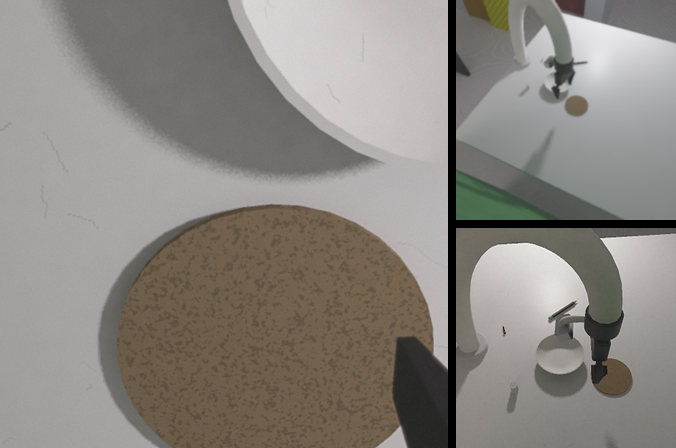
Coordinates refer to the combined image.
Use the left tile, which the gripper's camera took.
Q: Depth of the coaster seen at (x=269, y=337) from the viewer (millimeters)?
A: 203mm
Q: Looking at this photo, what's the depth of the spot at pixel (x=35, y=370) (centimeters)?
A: 21.7cm
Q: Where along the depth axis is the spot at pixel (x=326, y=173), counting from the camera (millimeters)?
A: 186mm
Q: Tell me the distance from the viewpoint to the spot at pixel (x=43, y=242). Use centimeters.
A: 19.9cm
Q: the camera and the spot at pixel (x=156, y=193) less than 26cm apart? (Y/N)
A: Y
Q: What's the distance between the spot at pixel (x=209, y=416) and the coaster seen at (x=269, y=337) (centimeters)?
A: 3.8cm
